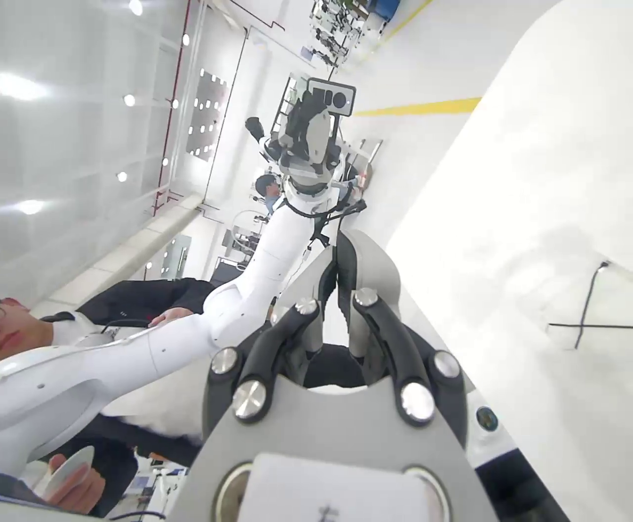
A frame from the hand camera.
<question>Please determine how far apart the surface at (168,250) and the white table at pixel (519,198) are. Measure in m.</question>
<answer>8.95 m</answer>
